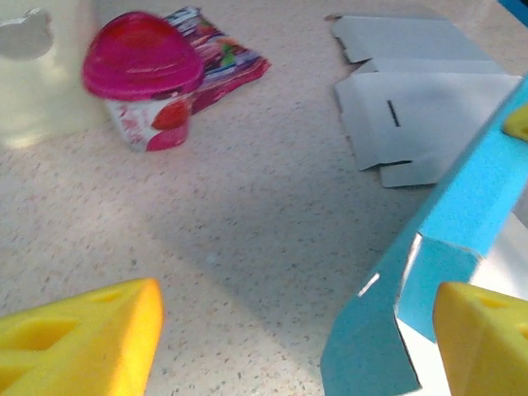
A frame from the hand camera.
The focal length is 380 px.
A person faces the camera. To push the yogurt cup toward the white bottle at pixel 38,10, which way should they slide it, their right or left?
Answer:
right
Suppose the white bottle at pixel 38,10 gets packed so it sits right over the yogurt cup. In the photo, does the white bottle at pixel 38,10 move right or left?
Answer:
right
